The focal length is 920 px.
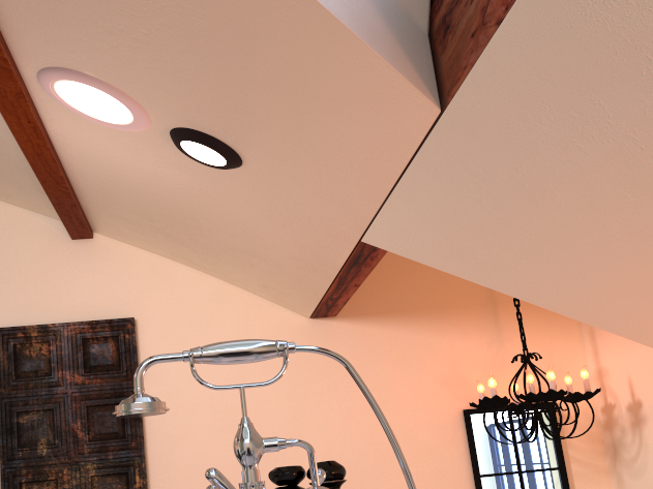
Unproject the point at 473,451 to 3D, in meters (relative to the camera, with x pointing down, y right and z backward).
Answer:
(0.99, 0.70, -4.36)

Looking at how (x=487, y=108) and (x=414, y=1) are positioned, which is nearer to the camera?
(x=487, y=108)

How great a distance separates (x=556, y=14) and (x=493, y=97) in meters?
0.32

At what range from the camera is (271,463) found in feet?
13.9

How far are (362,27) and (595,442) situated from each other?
3192 mm

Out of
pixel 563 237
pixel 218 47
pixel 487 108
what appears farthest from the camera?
pixel 218 47

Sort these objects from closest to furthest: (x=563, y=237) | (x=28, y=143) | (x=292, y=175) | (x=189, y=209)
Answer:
(x=563, y=237)
(x=292, y=175)
(x=28, y=143)
(x=189, y=209)

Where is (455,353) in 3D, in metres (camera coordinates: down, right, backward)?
(0.53, 0.63, -4.50)

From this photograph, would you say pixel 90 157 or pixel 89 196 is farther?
pixel 89 196

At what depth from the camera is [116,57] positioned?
2.40 meters

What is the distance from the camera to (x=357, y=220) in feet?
9.32

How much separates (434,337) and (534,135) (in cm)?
281

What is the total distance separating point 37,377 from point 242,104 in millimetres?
2299

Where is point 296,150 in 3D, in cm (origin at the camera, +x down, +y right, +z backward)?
(-26, -8, -252)

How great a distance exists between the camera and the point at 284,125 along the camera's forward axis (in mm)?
2402

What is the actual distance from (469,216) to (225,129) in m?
0.76

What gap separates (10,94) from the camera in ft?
9.13

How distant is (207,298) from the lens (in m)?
4.42

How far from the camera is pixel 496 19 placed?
1.64 m

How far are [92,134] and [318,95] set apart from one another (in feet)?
3.86

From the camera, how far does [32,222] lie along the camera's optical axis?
14.5ft

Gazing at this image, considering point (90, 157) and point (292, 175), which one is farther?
point (90, 157)

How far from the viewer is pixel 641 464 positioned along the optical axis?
411 centimetres
